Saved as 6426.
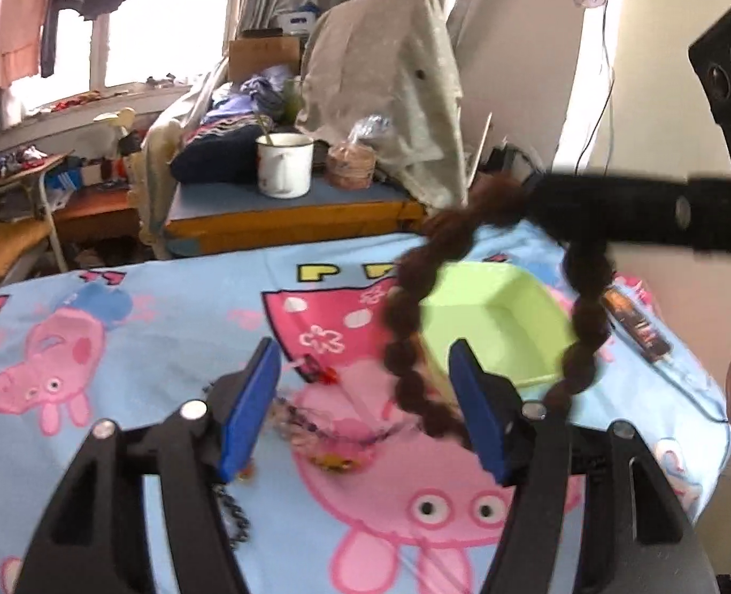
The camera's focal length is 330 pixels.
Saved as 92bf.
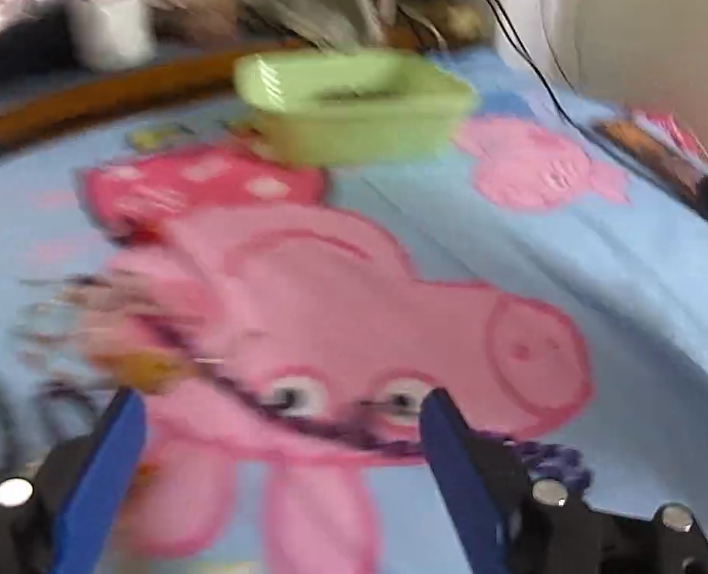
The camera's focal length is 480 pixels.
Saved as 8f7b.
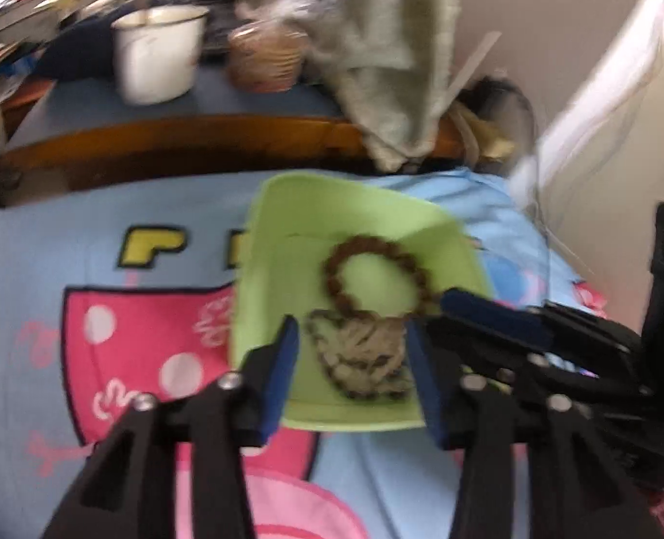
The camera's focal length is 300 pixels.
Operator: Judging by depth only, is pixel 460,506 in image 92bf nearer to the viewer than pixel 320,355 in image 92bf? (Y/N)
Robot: Y
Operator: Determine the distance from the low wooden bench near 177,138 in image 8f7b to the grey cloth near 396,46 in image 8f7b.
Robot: Just about 231 mm.
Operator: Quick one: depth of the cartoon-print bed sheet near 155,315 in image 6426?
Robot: Its depth is about 304 mm.
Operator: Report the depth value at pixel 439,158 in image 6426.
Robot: That's 503 mm.
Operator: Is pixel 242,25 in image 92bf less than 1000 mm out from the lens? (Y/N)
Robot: Y
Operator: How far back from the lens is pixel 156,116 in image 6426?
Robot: Its depth is about 1243 mm.
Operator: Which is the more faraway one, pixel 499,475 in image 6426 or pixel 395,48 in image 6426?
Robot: Farther: pixel 395,48 in image 6426
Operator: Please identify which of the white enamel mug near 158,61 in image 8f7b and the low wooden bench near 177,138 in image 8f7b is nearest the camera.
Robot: Should be the white enamel mug.
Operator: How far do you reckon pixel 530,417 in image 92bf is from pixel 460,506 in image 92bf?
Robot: Looks like 117 mm.
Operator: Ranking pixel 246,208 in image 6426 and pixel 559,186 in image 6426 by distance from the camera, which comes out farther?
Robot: The more distant is pixel 246,208 in image 6426.
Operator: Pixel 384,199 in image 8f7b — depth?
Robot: 232 mm.
